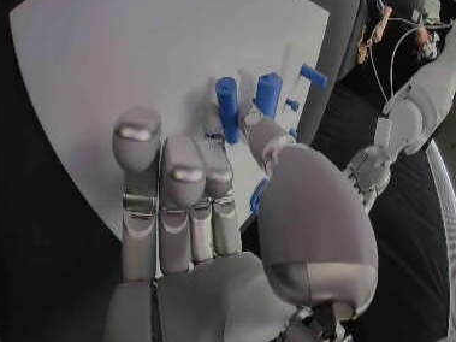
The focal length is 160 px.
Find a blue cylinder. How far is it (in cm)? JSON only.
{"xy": [268, 86], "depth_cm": 13.5}
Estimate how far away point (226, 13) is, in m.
0.10
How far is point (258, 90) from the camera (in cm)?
14.1
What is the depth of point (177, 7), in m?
0.08
